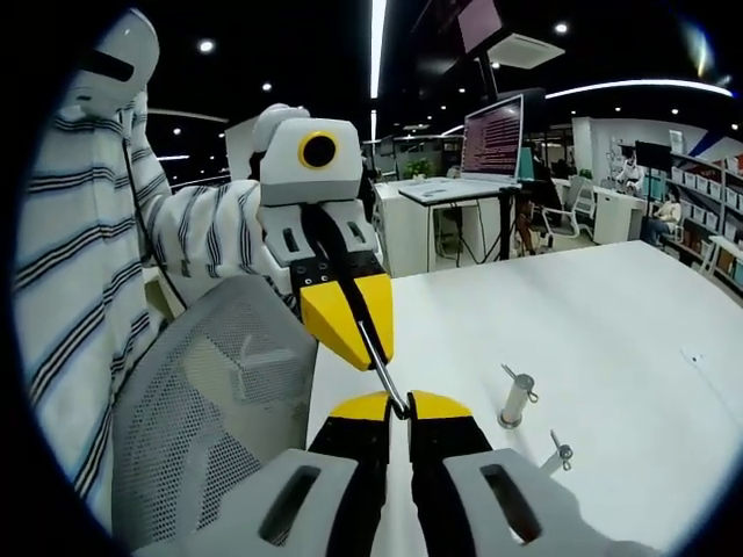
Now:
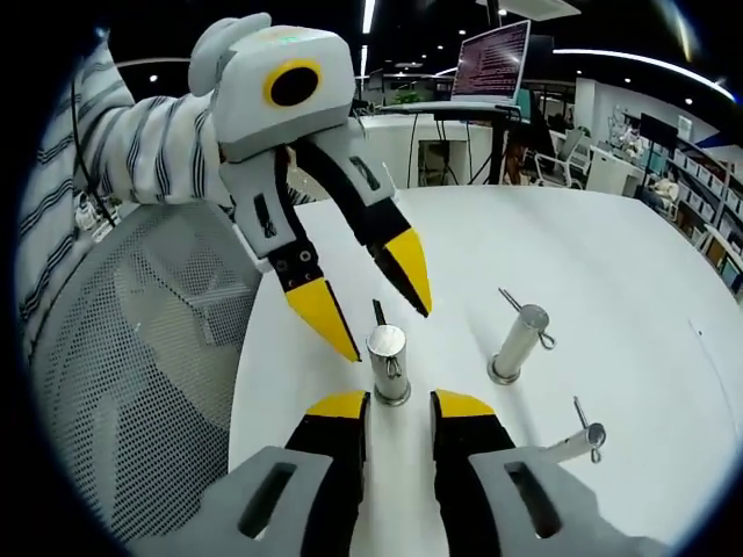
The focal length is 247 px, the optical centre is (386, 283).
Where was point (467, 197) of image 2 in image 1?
[480, 277]
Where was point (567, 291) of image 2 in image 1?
[562, 352]
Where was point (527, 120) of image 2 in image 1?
[531, 178]
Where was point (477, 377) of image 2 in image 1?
[490, 425]
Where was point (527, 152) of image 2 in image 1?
[534, 208]
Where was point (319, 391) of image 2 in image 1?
hidden
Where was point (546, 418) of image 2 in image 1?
[542, 448]
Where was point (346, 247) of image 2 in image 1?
hidden
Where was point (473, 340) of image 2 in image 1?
[486, 399]
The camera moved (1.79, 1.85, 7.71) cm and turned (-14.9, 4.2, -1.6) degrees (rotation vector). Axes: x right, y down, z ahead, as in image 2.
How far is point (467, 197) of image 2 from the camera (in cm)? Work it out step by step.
Same point in image 1: (480, 277)
Lens distortion: too large to triangulate
Estimated depth ≈ 40.7 cm
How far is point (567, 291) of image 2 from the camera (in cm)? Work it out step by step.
Same point in image 1: (562, 352)
Lens distortion: too large to triangulate
Estimated depth ≈ 21.9 cm
